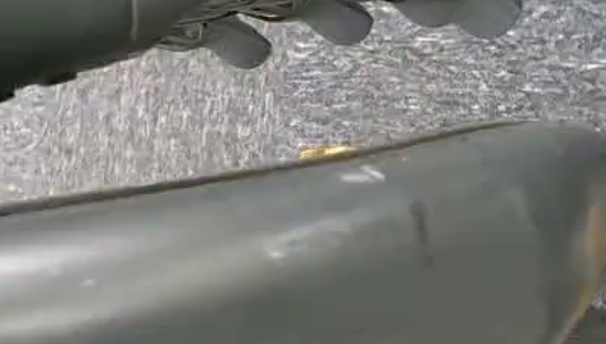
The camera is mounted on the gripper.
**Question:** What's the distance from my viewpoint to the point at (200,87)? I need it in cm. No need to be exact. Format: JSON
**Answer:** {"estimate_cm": 85}

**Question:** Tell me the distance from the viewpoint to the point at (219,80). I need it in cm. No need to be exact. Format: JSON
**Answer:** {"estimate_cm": 84}

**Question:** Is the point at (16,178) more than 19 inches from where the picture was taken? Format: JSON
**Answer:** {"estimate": true}

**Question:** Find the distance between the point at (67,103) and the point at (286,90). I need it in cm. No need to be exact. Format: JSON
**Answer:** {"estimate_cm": 40}

